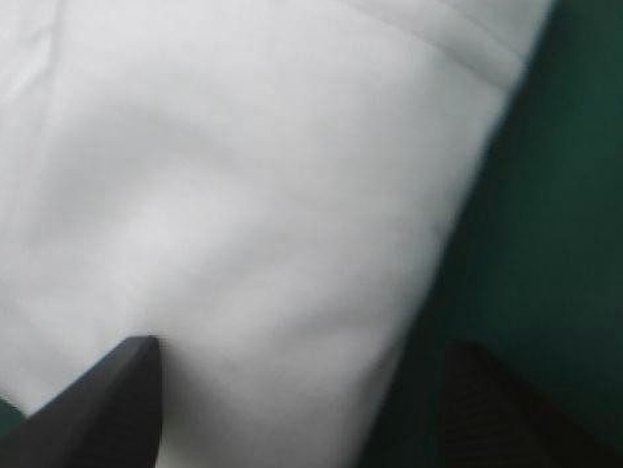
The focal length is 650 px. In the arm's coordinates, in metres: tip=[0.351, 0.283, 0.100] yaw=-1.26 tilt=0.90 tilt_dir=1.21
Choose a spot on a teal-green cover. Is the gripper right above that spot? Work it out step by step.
Teal-green cover: pixel (615, 190)
Spot straight below the gripper: (301, 385)
Error right in the image: about 0.050 m
Error up in the image: about 0.034 m
Image right, in the arm's axes = (cos(yaw), sin(yaw)) = (cos(-1.26), sin(-1.26)) = (0.306, -0.952)
Image up, in the arm's axes = (-sin(yaw), cos(yaw)) = (0.952, 0.306)
Move = error right * image right + error up * image up = 0.050 * (0.306, -0.952) + 0.034 * (0.952, 0.306) = (0.048, -0.037) m
New position = tip + move = (0.351, 0.283) + (0.048, -0.037) = (0.399, 0.246) m
Distance to move = sqrt(0.048^2 + (-0.037)^2) = 0.061 m
Lined up (within 0.02 m)? 0.061 >= 0.02, so no
